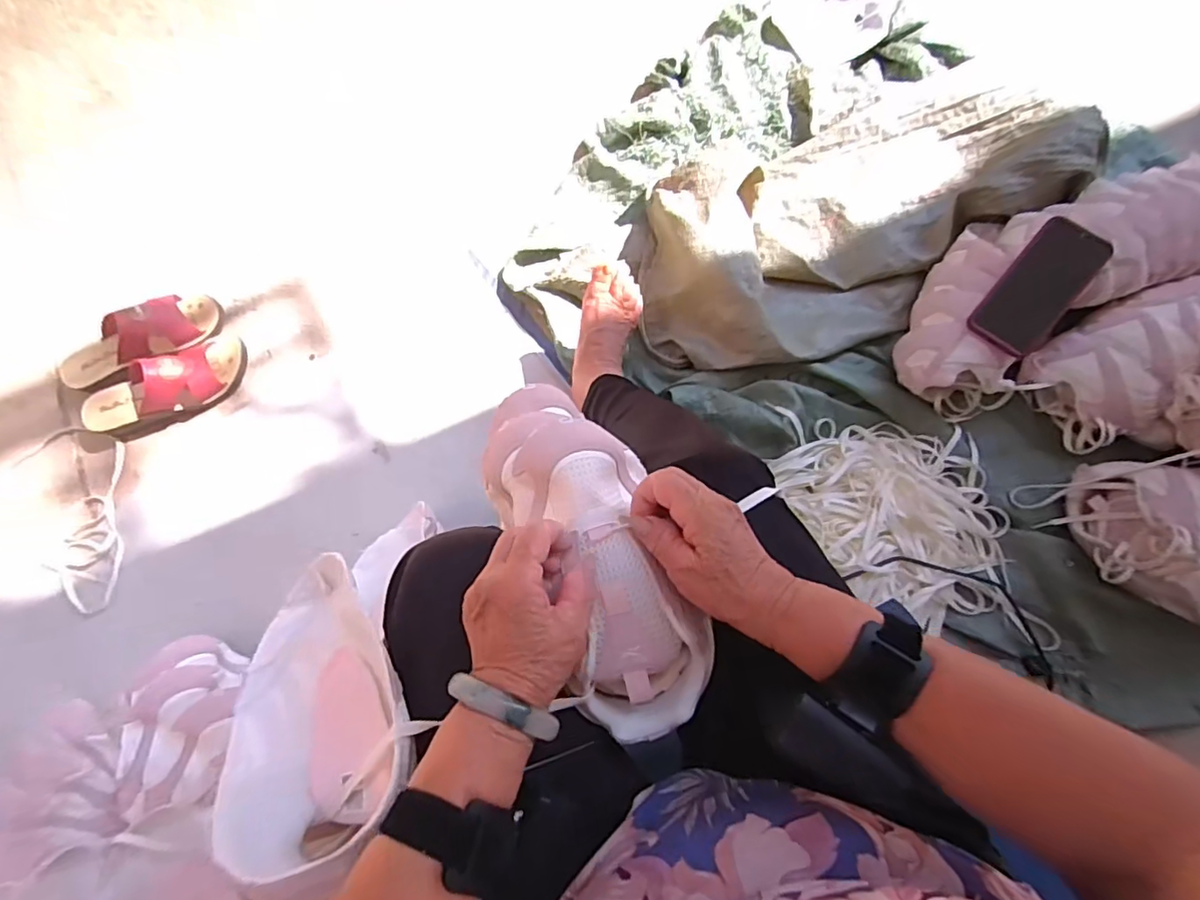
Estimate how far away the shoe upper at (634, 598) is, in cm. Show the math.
Edges: (526, 387), (672, 731)
Actual size parallel to the image plane ≈ 26.7 cm
Size in the image = sqrt((672 - 526)^2 + (731 - 387)^2) = 374 px
Focal length ≈ 570 px
Distance from the camera = focal length * actual size / size in the image = 570 * 26.7 / 374 = 40.7 cm
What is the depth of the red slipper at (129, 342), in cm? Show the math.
Edges: (57, 371), (219, 303)
Actual size parallel to the image plane ≈ 25.3 cm
Size in the image = sqrt((219 - 57)^2 + (371 - 303)^2) = 176 px
Distance from the camera = focal length * actual size / size in the image = 570 * 25.3 / 176 = 81.9 cm
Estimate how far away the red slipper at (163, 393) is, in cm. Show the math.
Edges: (80, 421), (248, 358)
Actual size parallel to the image plane ≈ 25.4 cm
Size in the image = sqrt((248 - 80)^2 + (421 - 358)^2) = 179 px
Distance from the camera = focal length * actual size / size in the image = 570 * 25.4 / 179 = 80.9 cm
